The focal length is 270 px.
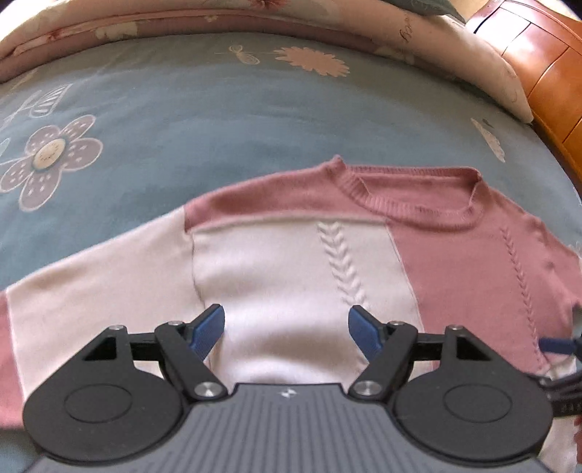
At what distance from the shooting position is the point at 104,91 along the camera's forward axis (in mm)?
300

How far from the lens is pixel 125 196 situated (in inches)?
8.26

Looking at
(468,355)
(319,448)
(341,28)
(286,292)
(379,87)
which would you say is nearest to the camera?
(319,448)

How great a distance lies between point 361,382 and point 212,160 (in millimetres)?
235

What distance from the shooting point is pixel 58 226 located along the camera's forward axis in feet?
0.596

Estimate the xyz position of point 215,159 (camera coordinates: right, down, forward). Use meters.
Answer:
(-0.070, -0.081, 0.246)

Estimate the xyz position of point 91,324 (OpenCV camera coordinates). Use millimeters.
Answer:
(-134, 55, 143)

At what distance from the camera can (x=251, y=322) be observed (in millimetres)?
164

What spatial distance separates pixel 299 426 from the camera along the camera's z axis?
5.0 centimetres

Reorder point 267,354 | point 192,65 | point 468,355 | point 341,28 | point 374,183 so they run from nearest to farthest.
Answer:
point 468,355
point 267,354
point 374,183
point 192,65
point 341,28

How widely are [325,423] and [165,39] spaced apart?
0.708 meters

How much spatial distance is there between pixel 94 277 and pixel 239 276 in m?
0.110

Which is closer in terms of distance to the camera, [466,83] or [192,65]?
[192,65]

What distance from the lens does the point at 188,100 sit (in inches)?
11.72

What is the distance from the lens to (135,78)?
0.326m

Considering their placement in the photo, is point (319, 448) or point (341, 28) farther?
point (341, 28)

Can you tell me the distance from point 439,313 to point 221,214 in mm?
197

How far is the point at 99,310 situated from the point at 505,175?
0.580 m

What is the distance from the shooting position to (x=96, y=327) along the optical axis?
14.3cm

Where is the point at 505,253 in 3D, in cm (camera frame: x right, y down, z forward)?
(26.2, 1.1, 24.7)

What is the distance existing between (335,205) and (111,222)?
19.8cm

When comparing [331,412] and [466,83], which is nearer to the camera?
[331,412]

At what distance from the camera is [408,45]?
0.485 m
